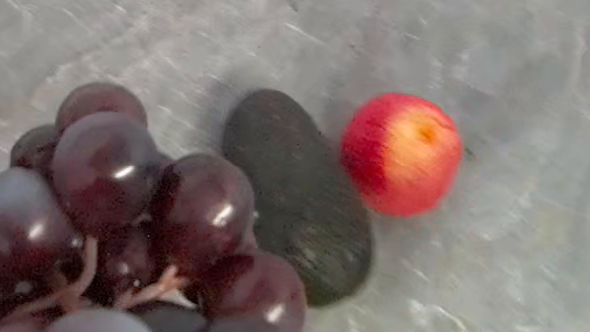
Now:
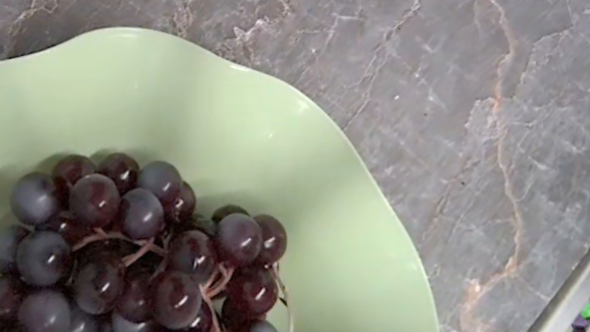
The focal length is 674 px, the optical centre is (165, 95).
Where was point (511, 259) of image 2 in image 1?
out of view
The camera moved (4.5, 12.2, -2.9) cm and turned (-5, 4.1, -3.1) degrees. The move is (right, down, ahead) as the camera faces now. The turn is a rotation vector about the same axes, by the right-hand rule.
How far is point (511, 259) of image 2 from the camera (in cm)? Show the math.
Same point in image 1: out of view, so can't triangulate
Depth: about 34.3 cm
